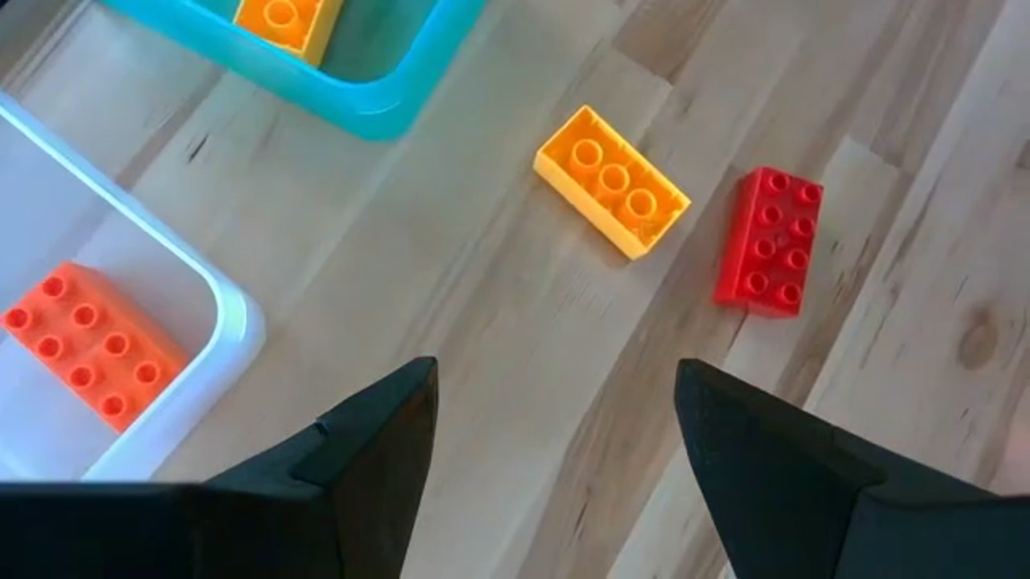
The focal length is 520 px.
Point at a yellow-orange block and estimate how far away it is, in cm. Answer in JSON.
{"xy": [612, 182], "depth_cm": 23.2}
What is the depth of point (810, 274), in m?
0.254
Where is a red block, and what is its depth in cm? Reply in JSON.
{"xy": [770, 242], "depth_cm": 23.2}
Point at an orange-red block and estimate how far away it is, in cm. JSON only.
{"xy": [89, 341], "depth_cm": 19.6}
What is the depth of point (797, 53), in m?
0.270
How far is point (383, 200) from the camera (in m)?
0.237
